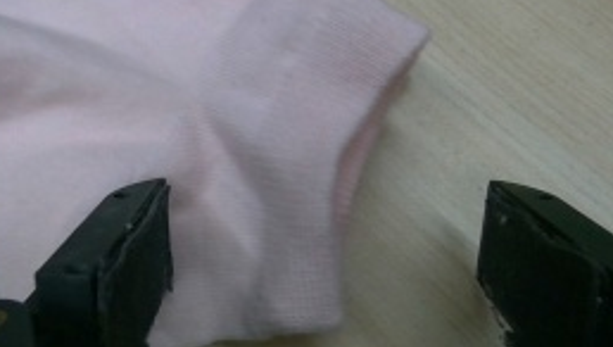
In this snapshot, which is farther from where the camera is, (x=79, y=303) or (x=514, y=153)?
(x=514, y=153)

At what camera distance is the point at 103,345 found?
0.203ft

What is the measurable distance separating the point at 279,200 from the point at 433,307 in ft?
0.130

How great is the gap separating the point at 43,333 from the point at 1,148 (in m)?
0.057

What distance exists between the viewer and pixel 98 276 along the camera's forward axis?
0.062 m

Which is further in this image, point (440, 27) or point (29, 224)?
point (440, 27)

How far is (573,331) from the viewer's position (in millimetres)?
69

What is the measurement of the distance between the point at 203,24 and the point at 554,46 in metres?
0.085

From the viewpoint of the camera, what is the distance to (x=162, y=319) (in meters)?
0.106

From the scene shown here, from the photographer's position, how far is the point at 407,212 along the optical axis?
116 mm

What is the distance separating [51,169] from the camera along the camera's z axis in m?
0.099

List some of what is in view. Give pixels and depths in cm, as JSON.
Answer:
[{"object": "ribbed cuff", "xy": [255, 98], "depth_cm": 11.1}]

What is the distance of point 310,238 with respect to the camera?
0.346 feet

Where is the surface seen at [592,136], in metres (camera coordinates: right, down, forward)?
(0.065, -0.008, 0.121)

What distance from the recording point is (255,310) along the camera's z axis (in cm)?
10.6

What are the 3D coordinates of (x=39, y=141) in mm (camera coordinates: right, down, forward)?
(-53, -6, 101)

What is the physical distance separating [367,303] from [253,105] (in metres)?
0.049

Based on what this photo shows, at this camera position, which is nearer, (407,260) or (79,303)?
(79,303)
